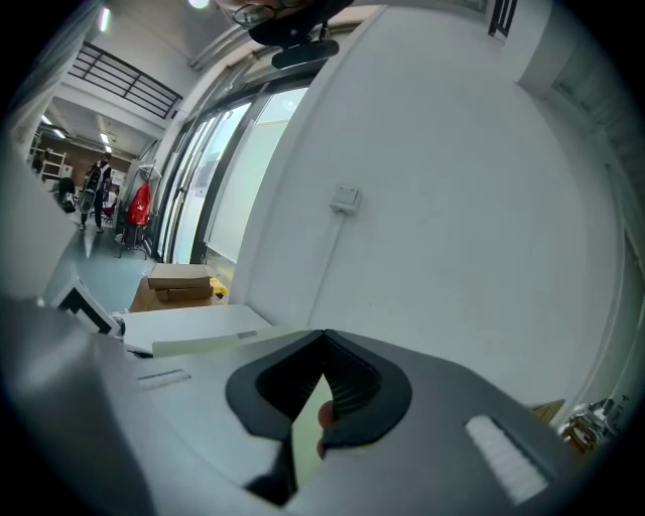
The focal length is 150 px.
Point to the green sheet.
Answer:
[301,443]

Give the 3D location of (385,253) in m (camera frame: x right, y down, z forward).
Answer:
(0.183, -0.007, 0.439)

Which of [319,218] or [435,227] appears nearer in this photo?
[435,227]

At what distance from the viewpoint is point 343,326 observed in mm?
465

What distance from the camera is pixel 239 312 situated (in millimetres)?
514

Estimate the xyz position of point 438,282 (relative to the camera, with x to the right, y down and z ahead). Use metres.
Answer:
(0.335, 0.079, 0.381)

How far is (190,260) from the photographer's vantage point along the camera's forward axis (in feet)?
3.870

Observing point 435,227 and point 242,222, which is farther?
point 242,222

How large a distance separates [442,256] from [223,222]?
148.0 cm

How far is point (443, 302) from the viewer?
37.0cm

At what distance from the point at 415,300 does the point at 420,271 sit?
88mm

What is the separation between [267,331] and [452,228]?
651 millimetres

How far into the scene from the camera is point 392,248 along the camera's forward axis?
433 mm

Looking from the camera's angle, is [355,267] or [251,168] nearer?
[355,267]

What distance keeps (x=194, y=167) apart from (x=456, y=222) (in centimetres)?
246.7

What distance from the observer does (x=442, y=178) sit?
380 millimetres

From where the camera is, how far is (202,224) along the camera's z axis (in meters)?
1.150

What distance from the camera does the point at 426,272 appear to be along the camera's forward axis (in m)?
0.395
